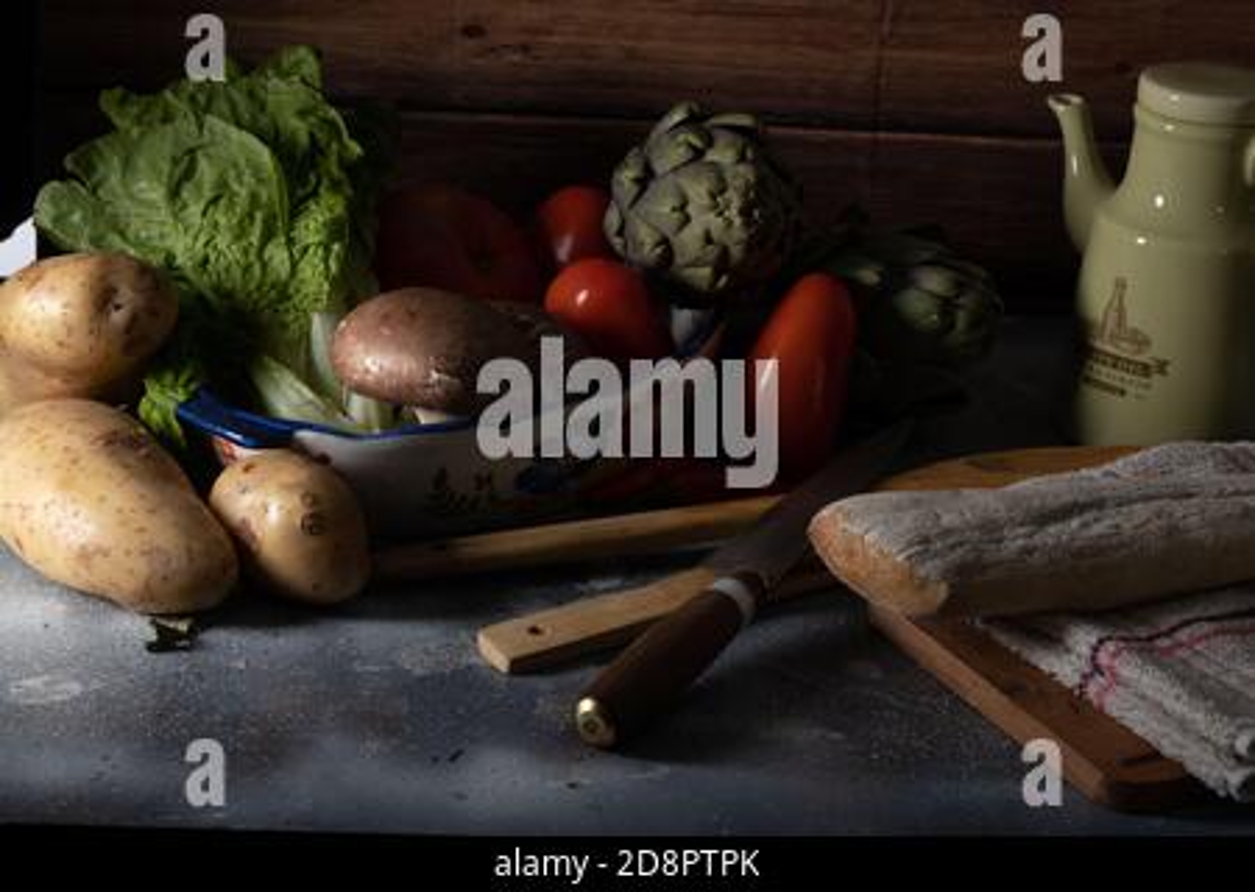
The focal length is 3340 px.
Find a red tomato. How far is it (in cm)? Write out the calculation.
Pixel: (810, 369)
Endpoints: (799, 478), (815, 274)
Size in the image = sqrt((815 - 799)^2 + (478 - 274)^2) = 205 px
Real size: about 11.1 cm
Depth = focal length * real size / size in the image = 3340 * 11.1 / 205 = 180.8 cm
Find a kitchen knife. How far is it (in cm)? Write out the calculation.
Pixel: (723, 597)
Endpoints: (584, 740), (899, 422)
Size in the image = sqrt((899 - 584)^2 + (740 - 422)^2) = 448 px
Real size: about 21.3 cm
Depth = focal length * real size / size in the image = 3340 * 21.3 / 448 = 158.8 cm
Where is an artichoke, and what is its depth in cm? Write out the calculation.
Pixel: (704, 207)
Endpoints: (662, 118), (746, 296)
Size in the image = sqrt((746 - 662)^2 + (296 - 118)^2) = 197 px
Real size: about 10.8 cm
Depth = focal length * real size / size in the image = 3340 * 10.8 / 197 = 183.1 cm
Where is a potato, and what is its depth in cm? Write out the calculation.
Pixel: (294, 525)
Endpoints: (235, 464), (358, 589)
Size in the image = sqrt((358 - 235)^2 + (589 - 464)^2) = 175 px
Real size: about 8.6 cm
Depth = focal length * real size / size in the image = 3340 * 8.6 / 175 = 164.1 cm
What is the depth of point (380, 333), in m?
1.70
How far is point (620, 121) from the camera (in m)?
2.01
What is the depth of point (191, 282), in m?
1.78
